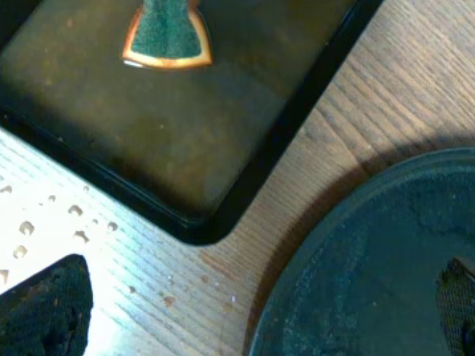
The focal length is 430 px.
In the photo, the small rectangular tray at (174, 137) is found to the left of the gripper.
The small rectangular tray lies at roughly 12 inches from the camera.
